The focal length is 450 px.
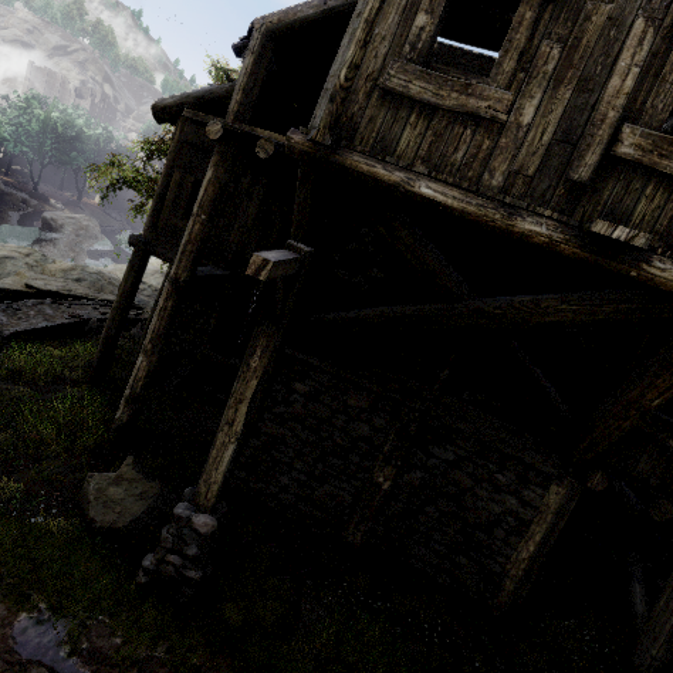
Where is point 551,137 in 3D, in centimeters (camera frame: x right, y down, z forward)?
(209, -198, 459)

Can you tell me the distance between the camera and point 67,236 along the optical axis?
1650 inches

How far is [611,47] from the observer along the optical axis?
14.6ft

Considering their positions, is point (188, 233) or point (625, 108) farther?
point (188, 233)

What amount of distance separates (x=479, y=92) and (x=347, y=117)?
1.37m

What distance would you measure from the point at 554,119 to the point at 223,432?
16.2 feet

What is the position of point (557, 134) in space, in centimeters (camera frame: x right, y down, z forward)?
(216, -202, 462)

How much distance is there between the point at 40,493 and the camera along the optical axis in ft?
22.5

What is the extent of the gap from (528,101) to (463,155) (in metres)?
0.76

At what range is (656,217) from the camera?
457cm

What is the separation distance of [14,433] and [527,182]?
9215 millimetres

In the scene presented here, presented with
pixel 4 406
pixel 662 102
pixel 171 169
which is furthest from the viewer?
pixel 171 169

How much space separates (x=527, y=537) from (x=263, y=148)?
7.27m

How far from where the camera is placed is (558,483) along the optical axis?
712cm

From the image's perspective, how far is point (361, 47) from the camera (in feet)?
15.8

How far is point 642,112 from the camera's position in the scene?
4474 millimetres

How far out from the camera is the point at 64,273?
71.8 ft

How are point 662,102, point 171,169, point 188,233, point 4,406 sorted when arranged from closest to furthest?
point 662,102
point 188,233
point 4,406
point 171,169

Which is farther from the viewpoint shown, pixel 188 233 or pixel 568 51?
pixel 188 233

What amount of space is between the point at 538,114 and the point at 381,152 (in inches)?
61.8

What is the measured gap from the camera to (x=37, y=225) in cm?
4690

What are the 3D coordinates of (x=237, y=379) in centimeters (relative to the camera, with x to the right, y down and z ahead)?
(-121, 51, 537)

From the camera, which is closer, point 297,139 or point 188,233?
point 297,139
